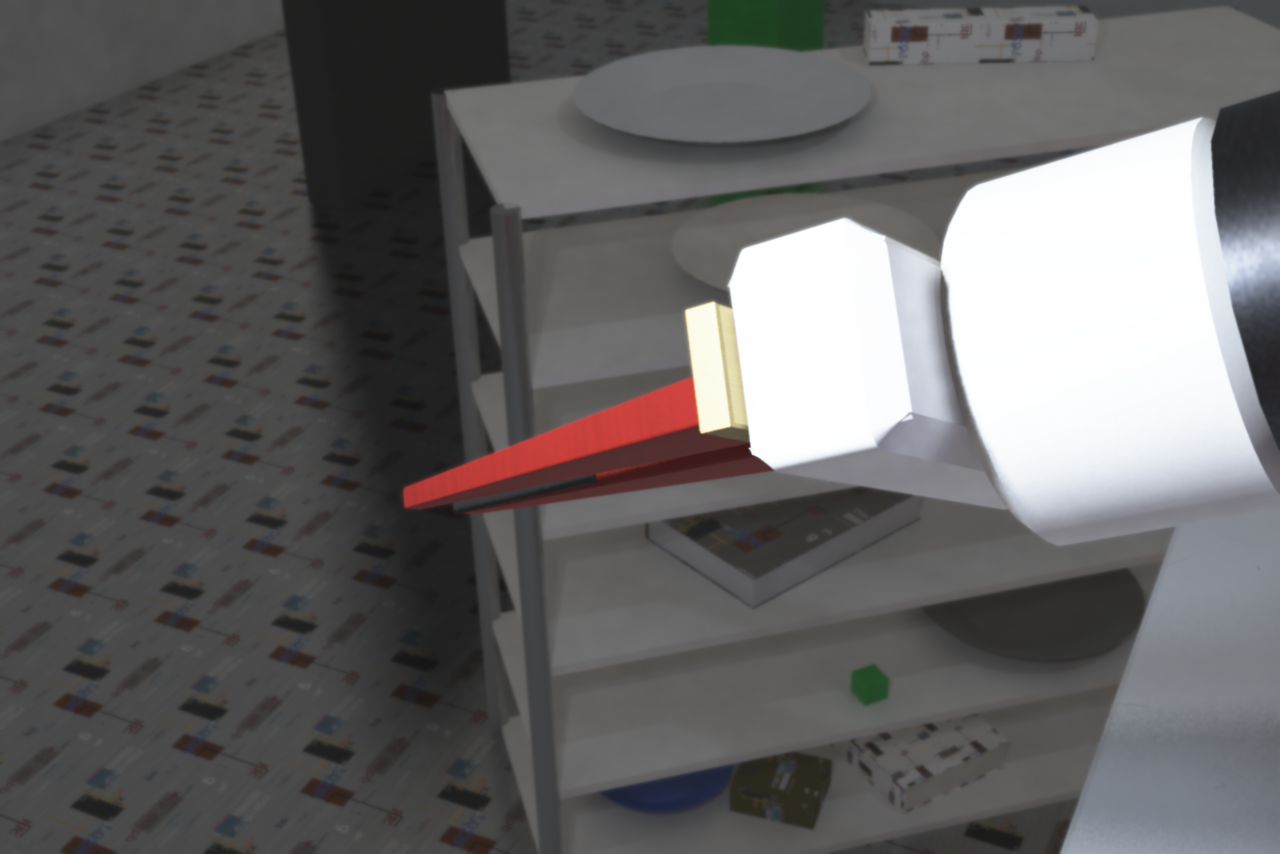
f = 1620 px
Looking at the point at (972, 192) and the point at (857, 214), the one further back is the point at (857, 214).
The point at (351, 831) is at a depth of 155 cm.
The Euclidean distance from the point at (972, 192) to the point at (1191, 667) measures 34 cm.
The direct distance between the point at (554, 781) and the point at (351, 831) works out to 29 cm.
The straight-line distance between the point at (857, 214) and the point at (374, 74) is 169 cm.
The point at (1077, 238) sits 23 cm from the camera.
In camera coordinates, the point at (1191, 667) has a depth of 54 cm.
